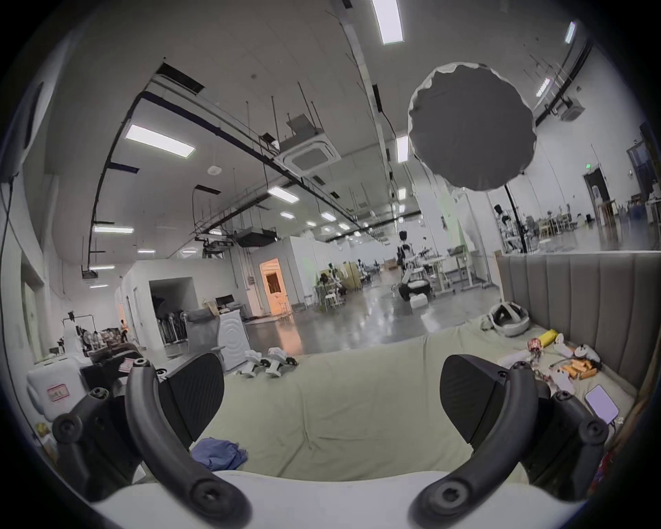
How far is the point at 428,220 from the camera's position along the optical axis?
5714 mm

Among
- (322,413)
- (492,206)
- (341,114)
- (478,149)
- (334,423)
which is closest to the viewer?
(334,423)

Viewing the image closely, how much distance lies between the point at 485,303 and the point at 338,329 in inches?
104.33

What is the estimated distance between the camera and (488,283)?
2869 mm

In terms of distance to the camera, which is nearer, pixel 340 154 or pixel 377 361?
pixel 377 361

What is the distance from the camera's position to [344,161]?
683.0 centimetres

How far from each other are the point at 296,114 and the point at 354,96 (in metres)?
1.631

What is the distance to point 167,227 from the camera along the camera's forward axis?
20.862 ft

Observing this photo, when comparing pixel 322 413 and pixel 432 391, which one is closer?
pixel 432 391

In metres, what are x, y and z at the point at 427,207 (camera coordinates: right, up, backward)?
(3.136, 1.852, -5.700)

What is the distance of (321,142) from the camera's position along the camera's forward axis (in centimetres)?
302.9

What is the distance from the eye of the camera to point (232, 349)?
2.572 metres

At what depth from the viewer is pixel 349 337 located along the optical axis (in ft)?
9.937

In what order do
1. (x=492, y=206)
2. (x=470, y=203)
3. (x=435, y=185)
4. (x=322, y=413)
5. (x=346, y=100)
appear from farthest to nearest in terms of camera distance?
1. (x=435, y=185)
2. (x=346, y=100)
3. (x=470, y=203)
4. (x=492, y=206)
5. (x=322, y=413)

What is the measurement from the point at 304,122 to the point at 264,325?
6.432 metres

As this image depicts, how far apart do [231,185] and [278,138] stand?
9.658ft

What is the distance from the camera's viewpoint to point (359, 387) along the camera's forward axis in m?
0.777

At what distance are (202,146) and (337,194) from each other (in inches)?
243.73

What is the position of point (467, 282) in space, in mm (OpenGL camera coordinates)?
(3077, -388, -3706)

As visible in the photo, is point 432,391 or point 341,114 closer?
point 432,391

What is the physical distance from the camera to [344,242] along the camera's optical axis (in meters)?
8.572

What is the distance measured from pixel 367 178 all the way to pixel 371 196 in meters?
0.859

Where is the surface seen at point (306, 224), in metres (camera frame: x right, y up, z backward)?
(-1.073, 1.840, -8.647)
